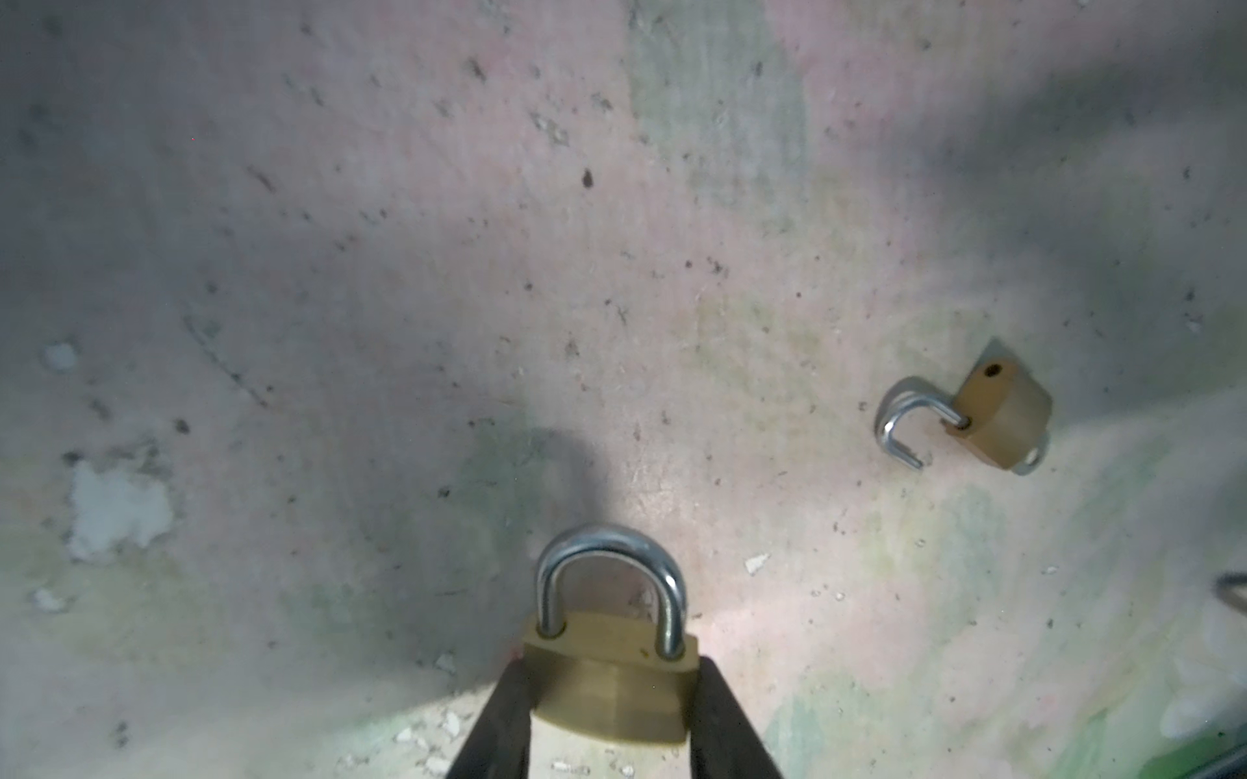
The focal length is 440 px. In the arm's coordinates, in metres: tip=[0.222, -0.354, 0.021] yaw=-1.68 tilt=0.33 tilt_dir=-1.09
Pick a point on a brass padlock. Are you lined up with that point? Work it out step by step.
Brass padlock: pixel (612, 677)
Where the gripper would land: (602, 679)
Offset right in the image ≈ 0.001 m
Offset up in the image ≈ 0.005 m
Image right, in the arm's axes = (cos(yaw), sin(yaw)) = (cos(-1.68), sin(-1.68)) = (-0.109, -0.994)
Image up, in the arm's axes = (-sin(yaw), cos(yaw)) = (0.994, -0.109)
Move = offset right · image right + offset up · image up = 0.001 · (-0.109, -0.994) + 0.005 · (0.994, -0.109) = (0.005, -0.002) m
New position = tip + move = (0.222, -0.354) + (0.005, -0.002) = (0.227, -0.356) m
Distance to move = √(0.005² + (-0.002)²) = 0.005 m
Lined up (within 0.02 m)? 0.005 < 0.02, so yes
